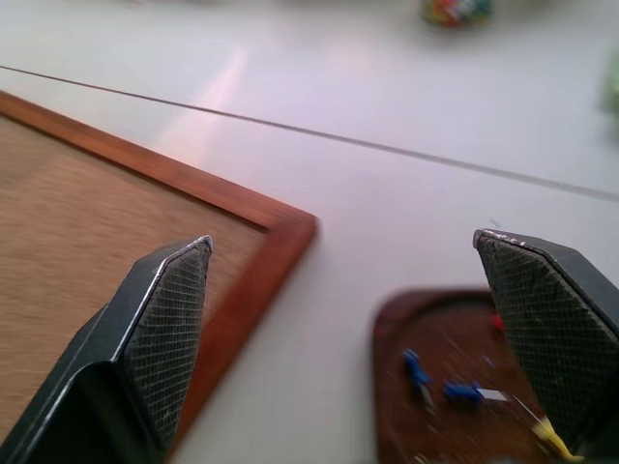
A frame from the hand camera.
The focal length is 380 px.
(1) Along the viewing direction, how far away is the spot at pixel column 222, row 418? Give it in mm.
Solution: 139 mm.
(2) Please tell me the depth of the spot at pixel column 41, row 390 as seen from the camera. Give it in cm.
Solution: Somewhere near 5.4 cm.
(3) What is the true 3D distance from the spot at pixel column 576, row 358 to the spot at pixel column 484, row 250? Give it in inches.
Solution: Roughly 1.5 in.
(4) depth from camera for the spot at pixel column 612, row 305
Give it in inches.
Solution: The spot at pixel column 612, row 305 sits about 2.4 in away.
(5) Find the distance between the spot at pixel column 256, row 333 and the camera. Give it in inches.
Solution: I'd say 6.1 in.
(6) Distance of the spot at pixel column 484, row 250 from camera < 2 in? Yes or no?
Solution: No
